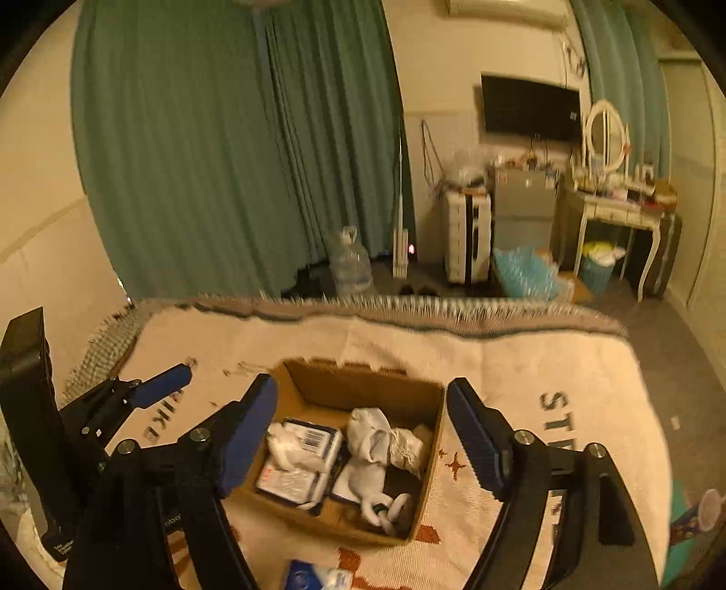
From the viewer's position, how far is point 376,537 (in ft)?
0.595

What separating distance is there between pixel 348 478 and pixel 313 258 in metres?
2.159

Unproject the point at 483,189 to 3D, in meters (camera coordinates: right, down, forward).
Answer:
(0.694, -0.658, 1.396)

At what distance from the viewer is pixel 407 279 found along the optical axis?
1974 millimetres

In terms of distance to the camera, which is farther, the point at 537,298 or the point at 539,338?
the point at 537,298

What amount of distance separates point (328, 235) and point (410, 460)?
2133 mm

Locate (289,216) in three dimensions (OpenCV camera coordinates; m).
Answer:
(-0.553, -0.675, 2.014)

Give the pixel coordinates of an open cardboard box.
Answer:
[431, 436]

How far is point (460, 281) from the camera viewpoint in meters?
1.729

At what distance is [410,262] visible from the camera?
7.108 ft

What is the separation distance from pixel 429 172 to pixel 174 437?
1.973 meters

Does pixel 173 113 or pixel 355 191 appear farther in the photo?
pixel 355 191

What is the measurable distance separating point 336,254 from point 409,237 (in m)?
0.651

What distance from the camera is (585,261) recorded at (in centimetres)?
136.4

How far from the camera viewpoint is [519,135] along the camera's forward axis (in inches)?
54.11

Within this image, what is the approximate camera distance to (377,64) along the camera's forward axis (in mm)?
1417

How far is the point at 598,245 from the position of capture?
136.5 centimetres

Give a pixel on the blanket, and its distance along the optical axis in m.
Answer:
[522, 363], 0.389 m

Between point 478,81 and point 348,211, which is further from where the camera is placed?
point 348,211
